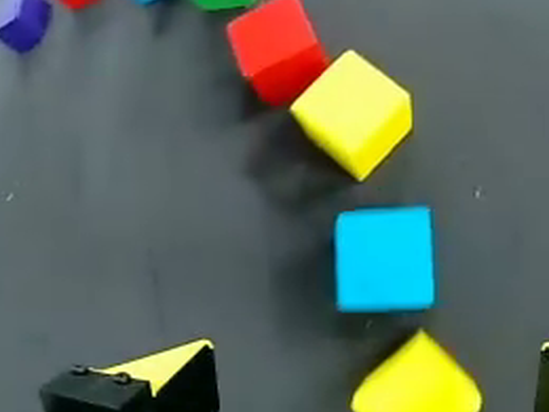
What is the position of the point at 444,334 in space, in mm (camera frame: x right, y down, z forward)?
(62, 49, 153)

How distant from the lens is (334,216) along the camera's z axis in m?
0.176

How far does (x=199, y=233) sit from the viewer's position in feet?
0.640

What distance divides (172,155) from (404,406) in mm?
148

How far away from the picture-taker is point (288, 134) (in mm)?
190

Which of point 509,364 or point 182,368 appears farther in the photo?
point 509,364

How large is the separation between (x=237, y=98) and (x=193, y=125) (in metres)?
0.025

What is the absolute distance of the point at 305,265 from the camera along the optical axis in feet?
0.579

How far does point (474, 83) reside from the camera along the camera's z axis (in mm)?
166

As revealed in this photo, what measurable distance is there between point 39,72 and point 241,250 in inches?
7.71

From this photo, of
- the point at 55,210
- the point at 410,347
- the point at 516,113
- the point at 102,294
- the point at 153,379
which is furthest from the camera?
the point at 55,210

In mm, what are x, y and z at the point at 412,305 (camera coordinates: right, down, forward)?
(43, 32, 133)

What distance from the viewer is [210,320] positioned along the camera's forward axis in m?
0.186

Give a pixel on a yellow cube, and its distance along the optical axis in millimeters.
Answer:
[412, 396], 125 millimeters

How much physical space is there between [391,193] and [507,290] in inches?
2.34

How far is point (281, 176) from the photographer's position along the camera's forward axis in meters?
0.187

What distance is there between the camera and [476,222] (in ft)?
0.514

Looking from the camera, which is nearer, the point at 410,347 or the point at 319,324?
the point at 410,347
